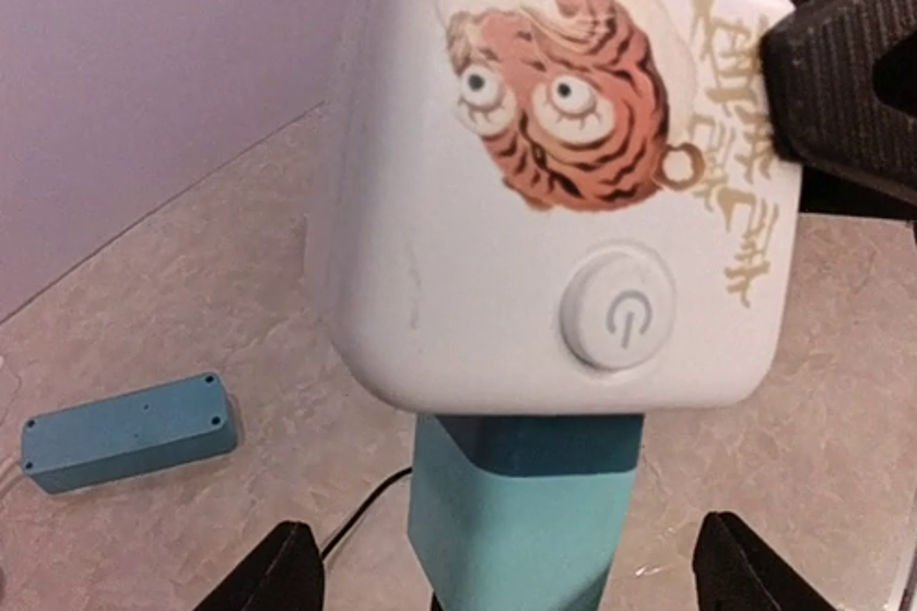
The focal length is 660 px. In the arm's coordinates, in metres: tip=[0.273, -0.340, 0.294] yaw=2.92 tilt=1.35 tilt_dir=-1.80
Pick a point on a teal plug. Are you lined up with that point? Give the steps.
Teal plug: pixel (525, 532)
Spot straight below the gripper: (506, 551)
Offset right in the image ~ 0.003 m
Offset up in the image ~ -0.002 m
Image right, in the arm's axes = (cos(yaw), sin(yaw)) = (cos(2.92), sin(2.92)) = (-0.976, 0.220)
Image up, in the arm's axes = (-sin(yaw), cos(yaw)) = (-0.220, -0.976)
Move = offset right * image right + offset up * image up = 0.003 * (-0.976, 0.220) + (-0.002) * (-0.220, -0.976) = (-0.002, 0.003) m
New position = tip + move = (0.273, -0.340) + (-0.002, 0.003) = (0.271, -0.337) m
Distance to move = sqrt((-0.002)**2 + 0.003**2) = 0.004 m
Lined up (within 0.02 m)? 0.004 < 0.02, so yes
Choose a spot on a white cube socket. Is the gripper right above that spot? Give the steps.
White cube socket: pixel (552, 152)
Spot straight below the gripper: (506, 551)
Offset right in the image ~ 0.004 m
Offset up in the image ~ 0.013 m
Image right, in the arm's axes = (cos(yaw), sin(yaw)) = (cos(2.92), sin(2.92)) = (-0.976, 0.220)
Image up, in the arm's axes = (-sin(yaw), cos(yaw)) = (-0.220, -0.976)
Move = offset right * image right + offset up * image up = 0.004 * (-0.976, 0.220) + 0.013 * (-0.220, -0.976) = (-0.007, -0.012) m
New position = tip + move = (0.273, -0.340) + (-0.007, -0.012) = (0.266, -0.352) m
Distance to move = sqrt((-0.007)**2 + (-0.012)**2) = 0.014 m
Lined up (within 0.02 m)? 0.014 < 0.02, so yes
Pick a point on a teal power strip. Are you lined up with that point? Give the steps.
Teal power strip: pixel (128, 430)
Spot straight below the gripper: (506, 551)
Offset right in the image ~ -0.243 m
Offset up in the image ~ 0.167 m
Image right, in the arm's axes = (cos(yaw), sin(yaw)) = (cos(2.92), sin(2.92)) = (-0.976, 0.220)
Image up, in the arm's axes = (-sin(yaw), cos(yaw)) = (-0.220, -0.976)
Move = offset right * image right + offset up * image up = -0.243 * (-0.976, 0.220) + 0.167 * (-0.220, -0.976) = (0.200, -0.216) m
New position = tip + move = (0.273, -0.340) + (0.200, -0.216) = (0.473, -0.556) m
Distance to move = sqrt(0.200**2 + (-0.216)**2) = 0.294 m
Lined up (within 0.02 m)? 0.294 >= 0.02, so no
